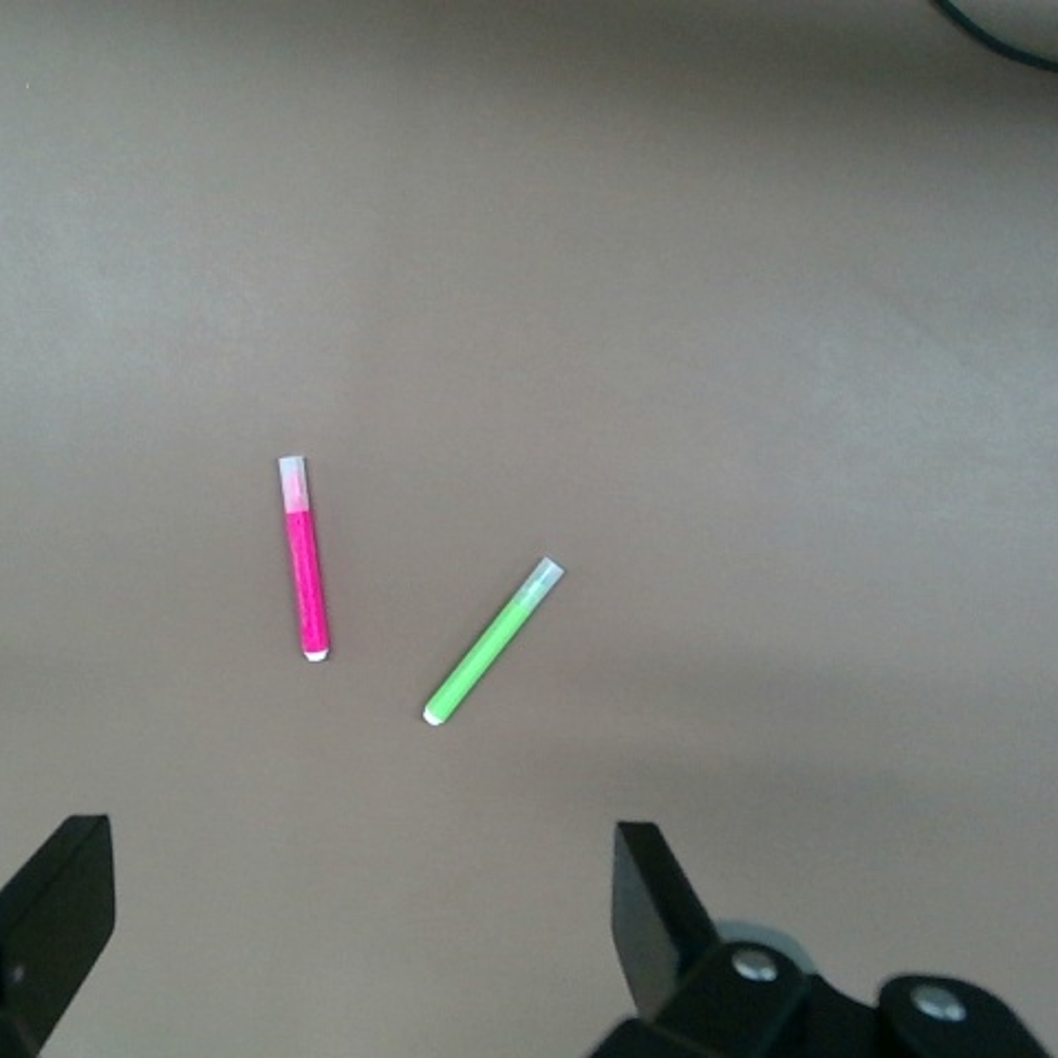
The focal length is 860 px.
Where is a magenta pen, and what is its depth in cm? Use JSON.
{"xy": [303, 565], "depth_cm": 54.9}
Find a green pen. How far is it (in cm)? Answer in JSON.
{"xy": [494, 644], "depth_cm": 55.0}
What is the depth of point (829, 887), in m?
0.578
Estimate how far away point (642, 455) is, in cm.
54.9
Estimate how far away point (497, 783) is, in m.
0.572
